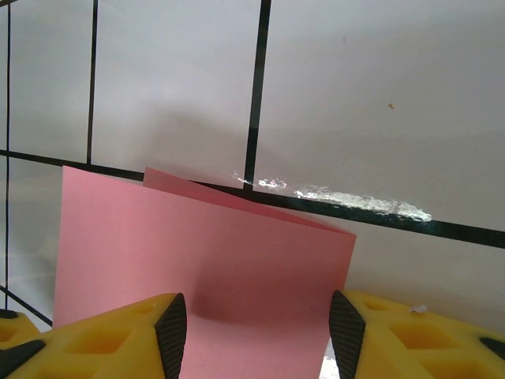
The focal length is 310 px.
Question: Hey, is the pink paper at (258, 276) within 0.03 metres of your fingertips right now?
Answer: yes

